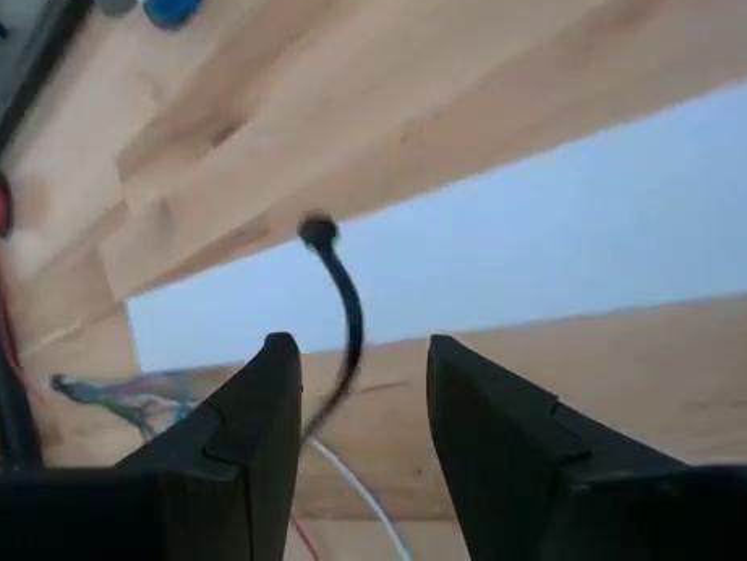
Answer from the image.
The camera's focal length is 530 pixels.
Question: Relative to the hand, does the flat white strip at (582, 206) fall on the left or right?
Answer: Right.

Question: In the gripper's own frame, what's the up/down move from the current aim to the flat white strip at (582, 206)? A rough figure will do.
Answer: Up 2 centimetres.

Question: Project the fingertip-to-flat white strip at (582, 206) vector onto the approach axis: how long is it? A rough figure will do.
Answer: ~6 centimetres.

